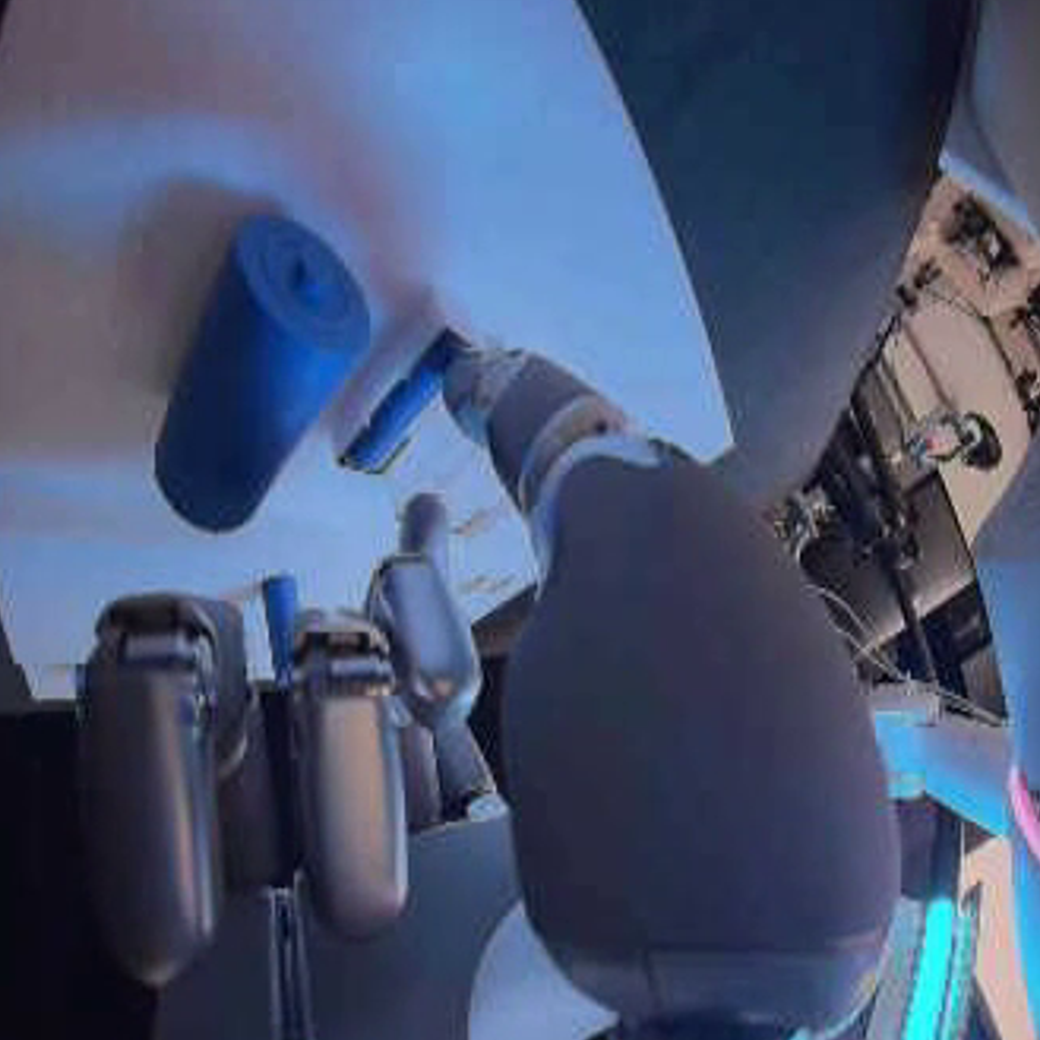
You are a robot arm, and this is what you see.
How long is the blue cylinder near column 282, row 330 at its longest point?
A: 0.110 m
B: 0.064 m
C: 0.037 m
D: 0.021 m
B
